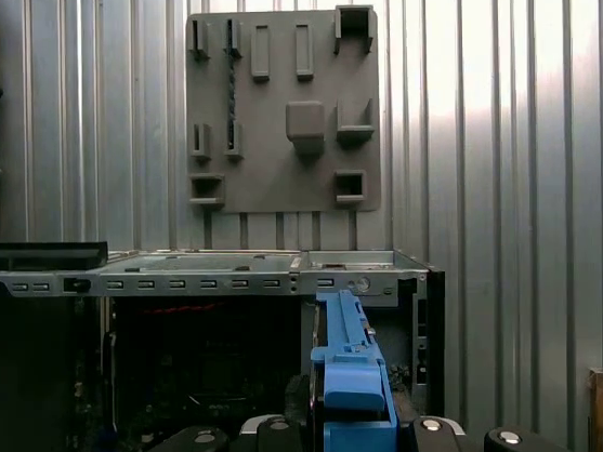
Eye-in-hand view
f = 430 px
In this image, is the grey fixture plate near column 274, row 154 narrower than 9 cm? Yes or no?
no

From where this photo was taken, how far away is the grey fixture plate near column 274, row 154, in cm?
46.0 cm

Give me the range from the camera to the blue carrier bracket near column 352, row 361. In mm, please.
135 mm

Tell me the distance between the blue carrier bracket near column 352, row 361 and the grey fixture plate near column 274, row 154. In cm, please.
34.8 cm

